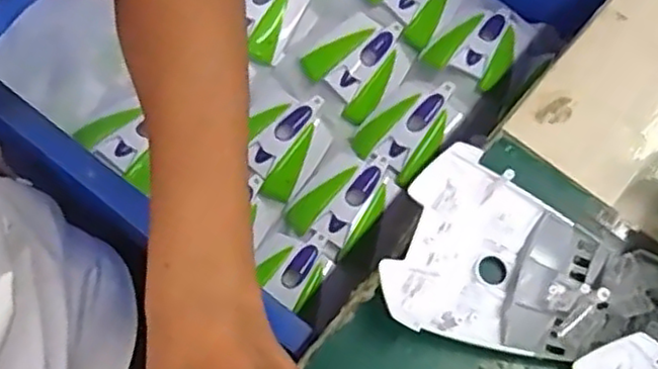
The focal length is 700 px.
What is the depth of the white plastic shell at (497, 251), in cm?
36.5
